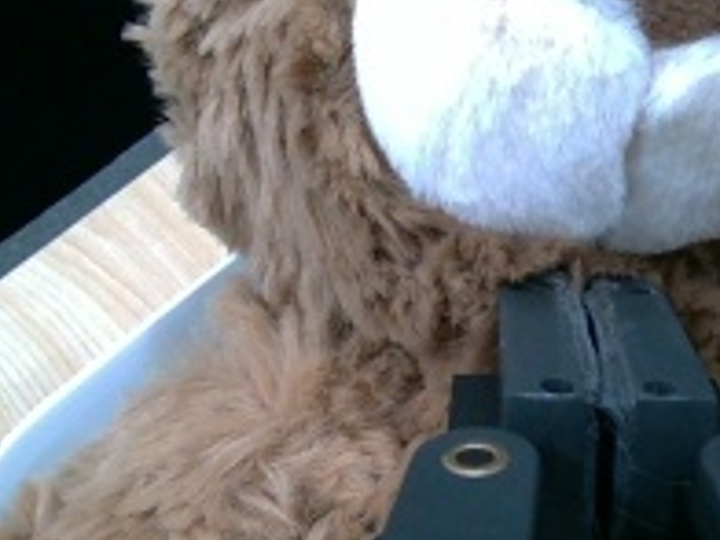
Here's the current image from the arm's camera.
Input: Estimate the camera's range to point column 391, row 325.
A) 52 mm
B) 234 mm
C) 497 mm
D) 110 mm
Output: D) 110 mm
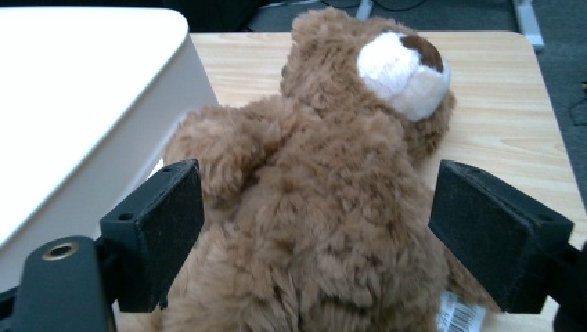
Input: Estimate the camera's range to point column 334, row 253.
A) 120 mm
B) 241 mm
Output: A) 120 mm
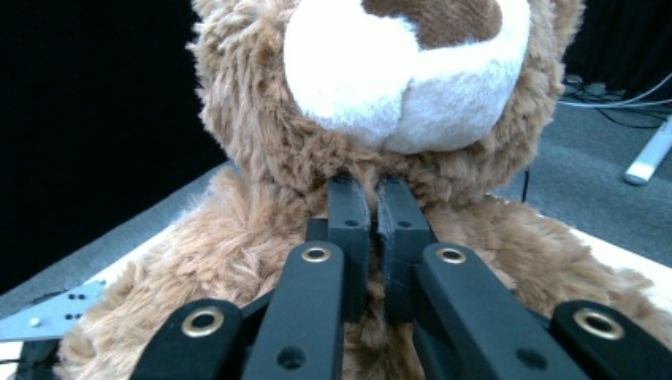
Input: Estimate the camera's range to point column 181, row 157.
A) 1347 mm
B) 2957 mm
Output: A) 1347 mm
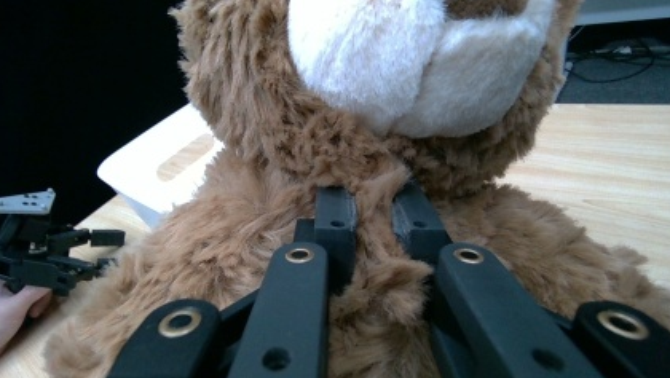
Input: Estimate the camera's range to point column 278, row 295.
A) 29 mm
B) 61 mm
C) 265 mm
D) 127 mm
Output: B) 61 mm
